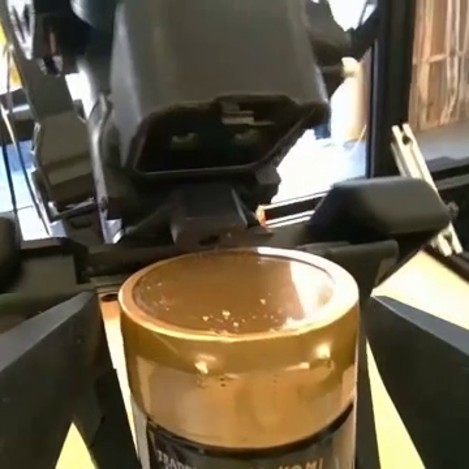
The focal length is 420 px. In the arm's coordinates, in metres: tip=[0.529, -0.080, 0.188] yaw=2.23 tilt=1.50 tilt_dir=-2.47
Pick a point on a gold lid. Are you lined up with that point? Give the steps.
Gold lid: pixel (236, 306)
Going straight down, the gripper lands at: (230, 312)
Error right in the image ≈ 0.002 m
Error up in the image ≈ -0.018 m
Image right, in the arm's axes = (cos(yaw), sin(yaw)) = (cos(2.23), sin(2.23)) = (-0.612, 0.790)
Image up, in the arm's axes = (-sin(yaw), cos(yaw)) = (-0.790, -0.612)
Move = error right × image right + error up × image up = 0.002 × (-0.612, 0.790) + (-0.018) × (-0.790, -0.612) = (0.013, 0.013) m
Target = tip + move = (0.529, -0.080) + (0.013, 0.013) = (0.542, -0.067) m
Distance to move = √(0.013² + 0.013²) = 0.018 m
Lined up (within 0.02 m)? 0.018 < 0.02, so yes
